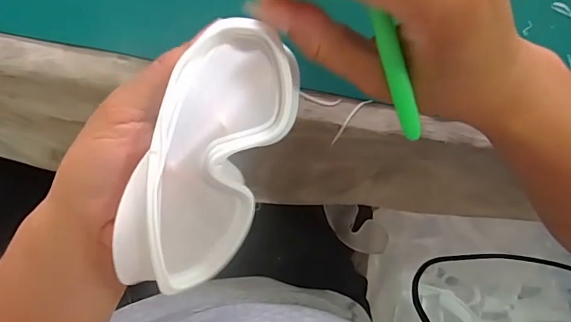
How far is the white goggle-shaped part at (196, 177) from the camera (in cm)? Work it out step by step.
Edges: (261, 24), (158, 286)
Real size ≈ 12.1 cm
Apparent size = sqrt((261 - 158)^2 + (286 - 24)^2) = 282 px
Focal length ≈ 460 px
Distance = focal length * real size / apparent size = 460 * 12.1 / 282 = 19.7 cm
